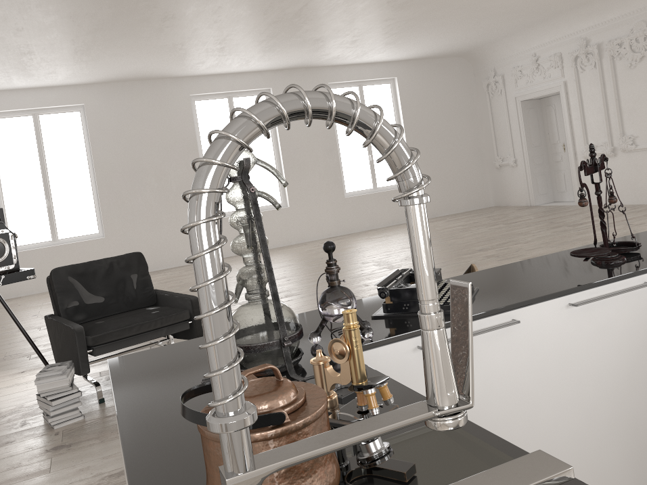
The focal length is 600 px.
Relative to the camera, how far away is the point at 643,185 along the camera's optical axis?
1097 cm

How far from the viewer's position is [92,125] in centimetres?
1145

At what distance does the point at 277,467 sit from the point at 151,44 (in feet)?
31.8

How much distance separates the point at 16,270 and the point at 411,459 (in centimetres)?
431

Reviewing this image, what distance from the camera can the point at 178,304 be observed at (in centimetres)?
504

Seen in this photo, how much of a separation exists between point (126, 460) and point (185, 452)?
0.40 ft

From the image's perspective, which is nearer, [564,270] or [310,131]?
[564,270]

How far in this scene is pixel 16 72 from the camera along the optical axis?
9596 mm

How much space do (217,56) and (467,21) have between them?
4.64 meters

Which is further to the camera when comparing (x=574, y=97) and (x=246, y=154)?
(x=574, y=97)

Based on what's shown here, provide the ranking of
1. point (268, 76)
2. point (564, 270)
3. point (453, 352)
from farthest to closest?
point (268, 76) > point (564, 270) > point (453, 352)

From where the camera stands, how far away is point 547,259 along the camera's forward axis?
2676mm

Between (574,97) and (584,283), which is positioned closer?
(584,283)

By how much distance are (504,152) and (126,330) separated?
11.7m

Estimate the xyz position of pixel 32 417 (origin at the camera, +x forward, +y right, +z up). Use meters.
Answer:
(4.38, -2.07, -1.24)

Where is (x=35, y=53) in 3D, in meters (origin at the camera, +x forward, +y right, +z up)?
(8.67, -4.29, 2.80)

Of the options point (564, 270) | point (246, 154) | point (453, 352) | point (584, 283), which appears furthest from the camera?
point (564, 270)

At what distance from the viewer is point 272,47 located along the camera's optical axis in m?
10.5

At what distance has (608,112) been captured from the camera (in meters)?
11.3

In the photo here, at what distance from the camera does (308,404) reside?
0.78 metres

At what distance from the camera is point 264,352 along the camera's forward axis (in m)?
1.61

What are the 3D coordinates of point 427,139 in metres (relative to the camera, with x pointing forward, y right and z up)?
(14.27, 2.51, 2.49)

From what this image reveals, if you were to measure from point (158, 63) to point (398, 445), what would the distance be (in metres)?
10.5
